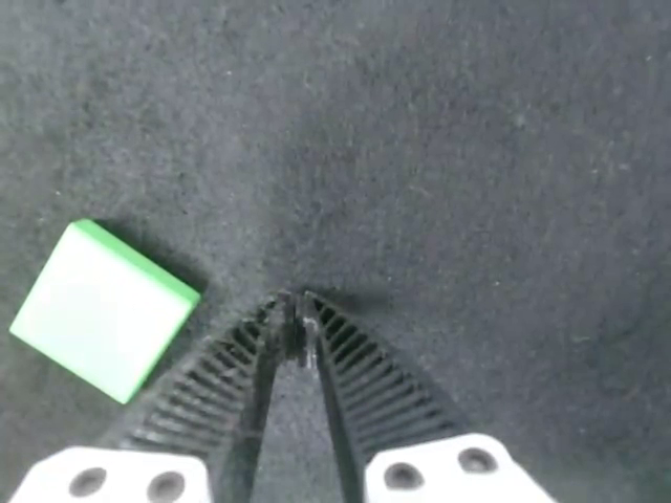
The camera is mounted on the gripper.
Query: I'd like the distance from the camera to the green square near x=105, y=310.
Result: roughly 0.119m
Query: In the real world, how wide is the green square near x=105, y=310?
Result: roughly 0.036m
